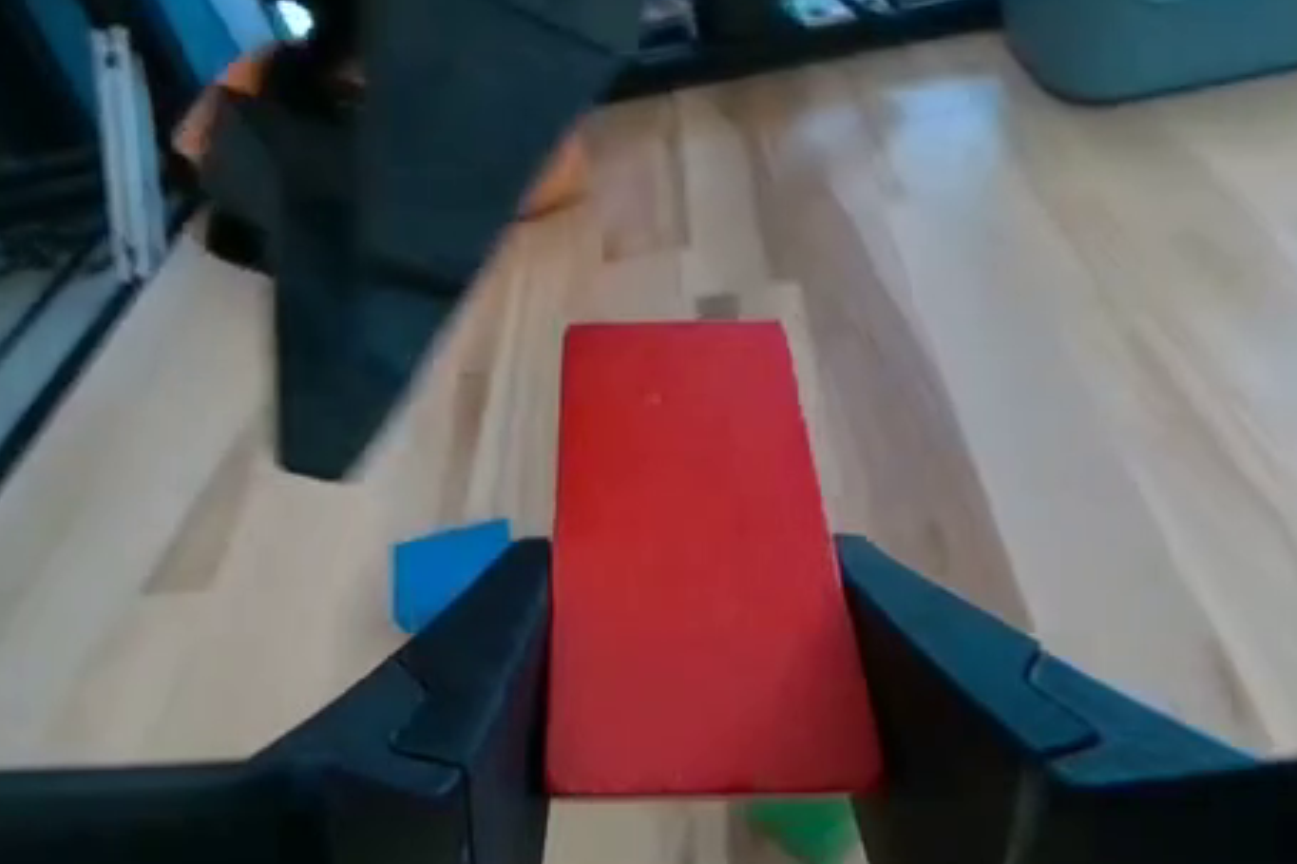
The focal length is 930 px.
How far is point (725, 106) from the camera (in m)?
0.536
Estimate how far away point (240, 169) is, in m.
0.165
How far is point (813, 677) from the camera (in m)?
0.088
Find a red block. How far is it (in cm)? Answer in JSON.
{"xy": [711, 702], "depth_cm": 8.6}
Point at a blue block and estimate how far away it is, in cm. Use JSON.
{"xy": [437, 563], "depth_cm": 29.0}
